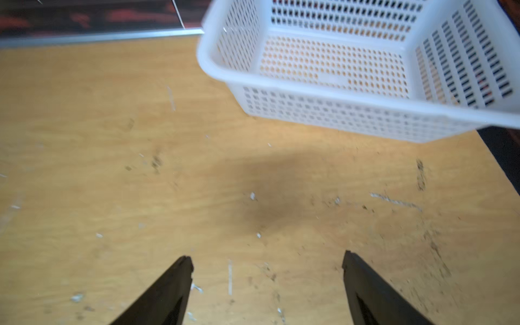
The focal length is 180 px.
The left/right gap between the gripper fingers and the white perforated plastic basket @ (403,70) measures 0.253 m to the right.
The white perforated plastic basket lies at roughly 0.326 m from the camera.
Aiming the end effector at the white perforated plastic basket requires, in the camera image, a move up.
